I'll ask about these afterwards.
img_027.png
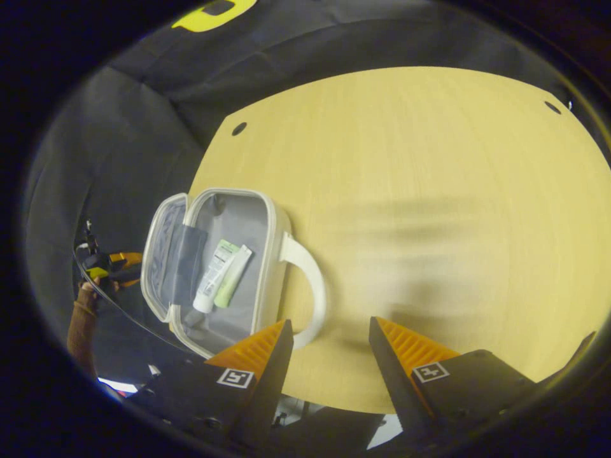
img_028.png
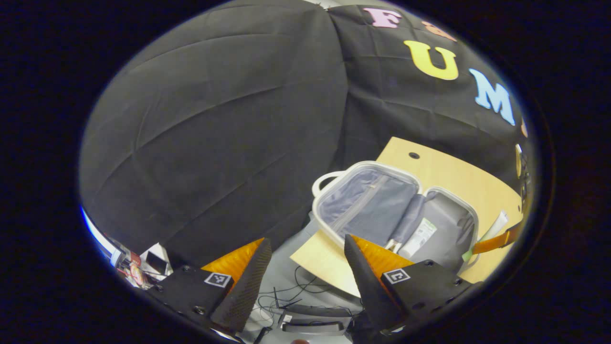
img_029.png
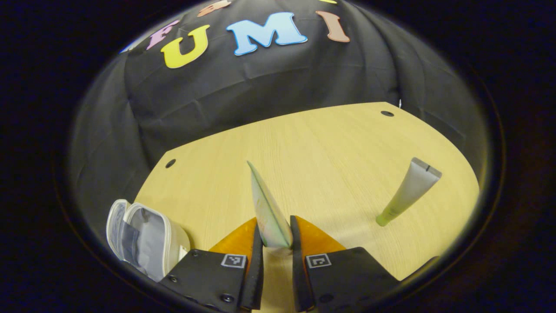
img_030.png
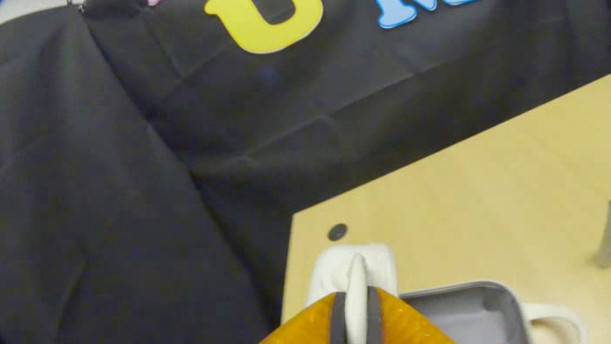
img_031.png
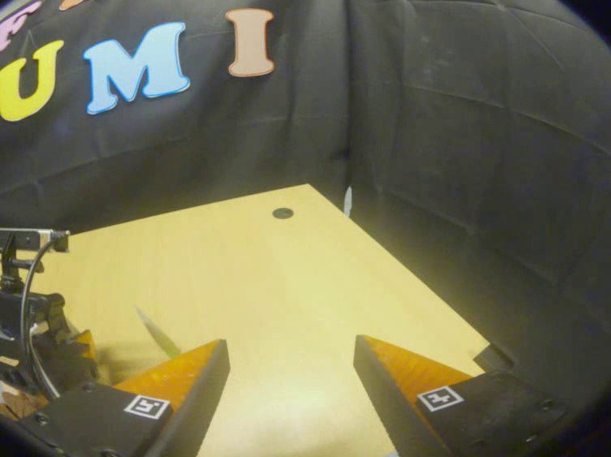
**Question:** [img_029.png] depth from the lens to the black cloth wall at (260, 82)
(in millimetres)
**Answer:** 610 mm or so.

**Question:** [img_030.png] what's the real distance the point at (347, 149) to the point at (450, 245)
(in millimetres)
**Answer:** Estimated: 553 mm.

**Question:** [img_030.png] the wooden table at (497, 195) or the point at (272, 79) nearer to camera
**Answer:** The wooden table at (497, 195) is closest.

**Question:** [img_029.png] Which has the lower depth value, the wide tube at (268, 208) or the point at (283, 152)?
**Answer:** It looks like the wide tube at (268, 208) is nearer.

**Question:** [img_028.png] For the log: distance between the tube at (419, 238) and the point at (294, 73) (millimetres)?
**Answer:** It comes to 961 mm.

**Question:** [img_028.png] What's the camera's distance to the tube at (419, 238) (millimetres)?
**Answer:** 256 mm.

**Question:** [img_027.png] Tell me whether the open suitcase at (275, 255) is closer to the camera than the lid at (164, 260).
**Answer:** yes

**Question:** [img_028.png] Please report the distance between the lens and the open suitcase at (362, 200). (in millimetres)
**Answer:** The depth is 392 mm.

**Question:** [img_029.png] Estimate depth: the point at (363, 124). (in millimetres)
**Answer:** The camera is 382 mm from the point at (363, 124).

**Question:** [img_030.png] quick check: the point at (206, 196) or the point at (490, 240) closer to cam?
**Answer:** The point at (490, 240) is in front.

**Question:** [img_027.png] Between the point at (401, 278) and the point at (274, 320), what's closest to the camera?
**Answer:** The point at (401, 278) is nearer the lens.

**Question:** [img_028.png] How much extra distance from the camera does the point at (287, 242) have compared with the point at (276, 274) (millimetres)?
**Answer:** The gap is 248 mm.

